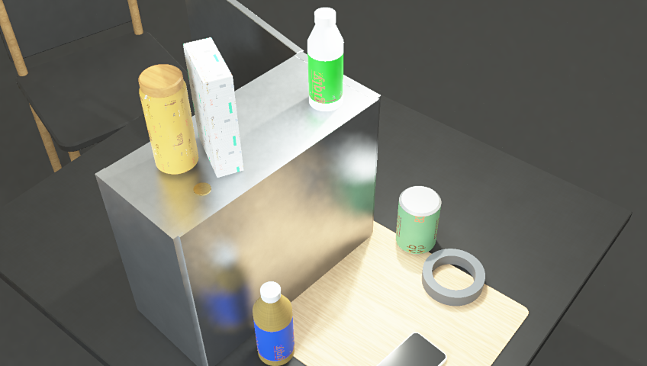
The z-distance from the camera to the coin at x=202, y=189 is 101 cm.
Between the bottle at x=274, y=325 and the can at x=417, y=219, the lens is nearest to the bottle.
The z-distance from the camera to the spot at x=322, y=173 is 114 cm.
